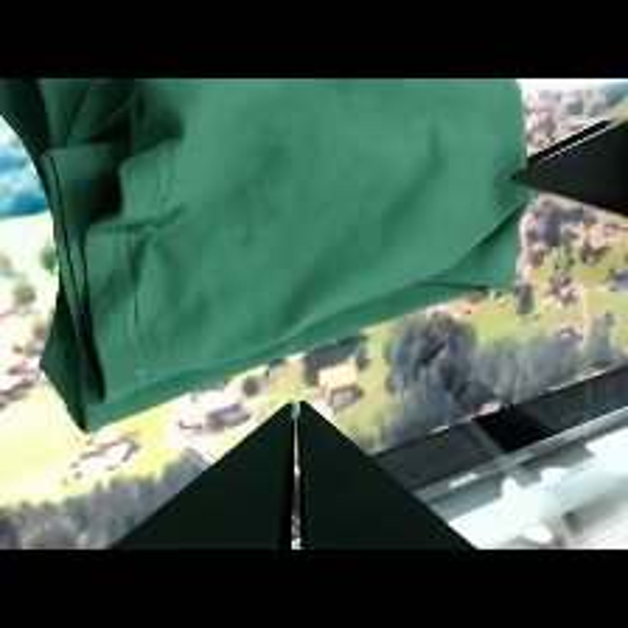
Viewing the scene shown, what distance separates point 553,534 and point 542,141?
0.36m

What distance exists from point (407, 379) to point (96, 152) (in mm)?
288

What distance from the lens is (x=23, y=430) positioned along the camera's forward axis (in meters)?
0.38

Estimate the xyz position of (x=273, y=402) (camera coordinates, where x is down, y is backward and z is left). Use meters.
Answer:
(0.053, -0.463, 0.013)

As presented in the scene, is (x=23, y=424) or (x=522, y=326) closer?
(x=23, y=424)

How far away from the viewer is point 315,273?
425 millimetres

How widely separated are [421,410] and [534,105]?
0.844 feet

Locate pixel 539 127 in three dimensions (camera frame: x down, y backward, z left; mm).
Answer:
(-158, -539, -198)

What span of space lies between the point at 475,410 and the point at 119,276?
1.087ft

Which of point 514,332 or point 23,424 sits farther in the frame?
point 514,332

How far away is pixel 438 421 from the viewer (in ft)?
1.78

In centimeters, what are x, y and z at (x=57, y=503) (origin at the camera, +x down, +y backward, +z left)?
(10.6, -40.1, 14.0)

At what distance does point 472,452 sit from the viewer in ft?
1.87

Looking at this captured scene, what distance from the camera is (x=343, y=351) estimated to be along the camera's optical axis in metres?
0.48

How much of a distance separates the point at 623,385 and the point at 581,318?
0.335 ft

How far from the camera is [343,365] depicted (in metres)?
0.49

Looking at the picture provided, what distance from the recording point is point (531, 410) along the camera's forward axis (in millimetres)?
597

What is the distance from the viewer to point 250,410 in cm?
45.5

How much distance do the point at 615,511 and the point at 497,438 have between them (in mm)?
196

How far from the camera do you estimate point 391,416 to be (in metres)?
0.52
